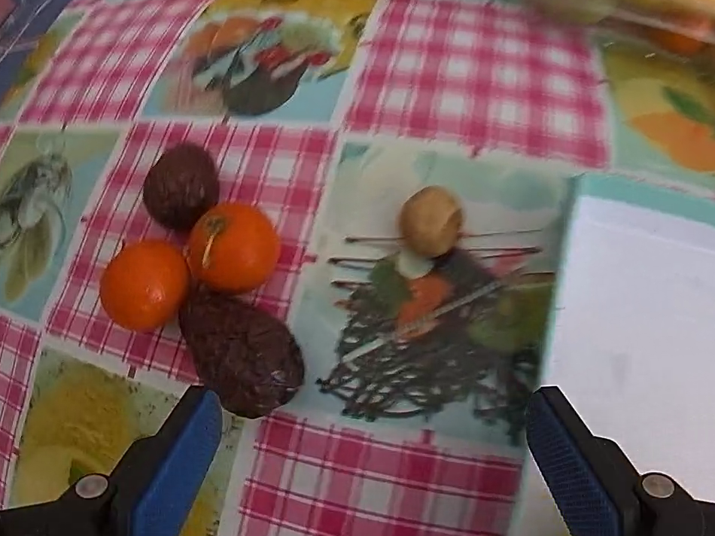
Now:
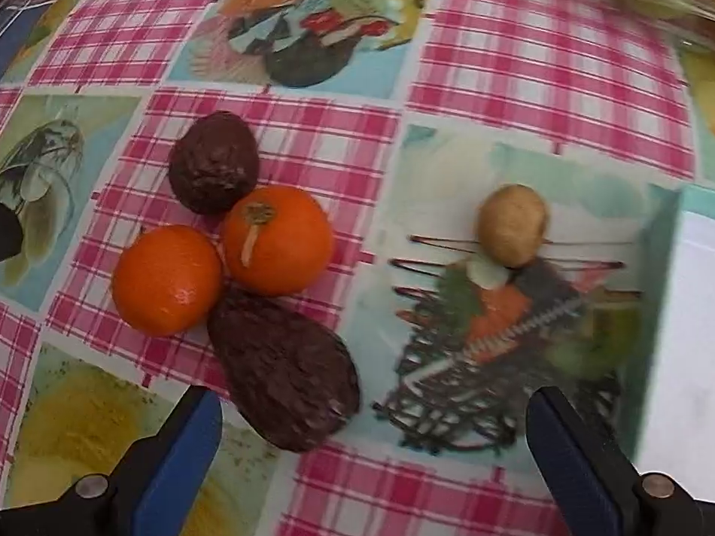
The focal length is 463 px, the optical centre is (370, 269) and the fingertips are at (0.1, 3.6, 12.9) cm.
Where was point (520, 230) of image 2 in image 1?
[434, 225]
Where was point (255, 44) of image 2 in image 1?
[215, 80]
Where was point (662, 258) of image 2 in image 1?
[563, 239]
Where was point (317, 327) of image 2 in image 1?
[269, 317]
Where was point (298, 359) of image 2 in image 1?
[248, 339]
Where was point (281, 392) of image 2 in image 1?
[234, 366]
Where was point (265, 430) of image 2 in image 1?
[224, 400]
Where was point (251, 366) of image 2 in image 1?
[211, 348]
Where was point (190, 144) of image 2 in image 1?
[160, 171]
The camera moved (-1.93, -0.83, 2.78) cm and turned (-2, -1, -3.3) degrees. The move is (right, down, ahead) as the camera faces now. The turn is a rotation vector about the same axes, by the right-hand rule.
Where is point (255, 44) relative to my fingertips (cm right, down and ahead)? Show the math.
In image 1: (215, 80)
Lens distortion: too large to triangulate
Estimated depth ≈ 19.7 cm
Right of the camera ≈ -5.5 cm
Down from the camera ≈ -10.8 cm
From the fingertips = (right, down, depth) - fingertips = (-5.5, -10.8, 19.7) - (0.1, 3.6, 12.9) = (-5.6, -14.4, 6.8) cm
Between the fingers? no
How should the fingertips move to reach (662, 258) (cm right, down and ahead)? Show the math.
In image 1: (563, 239)
Lens distortion: too large to triangulate
Estimated depth ≈ 12.2 cm
Right of the camera ≈ 9.0 cm
Down from the camera ≈ -0.3 cm
From the fingertips = (right, down, depth) - fingertips = (9.0, -0.3, 12.2) - (0.1, 3.6, 12.9) = (8.9, -3.9, -0.7) cm
Between the fingers? no
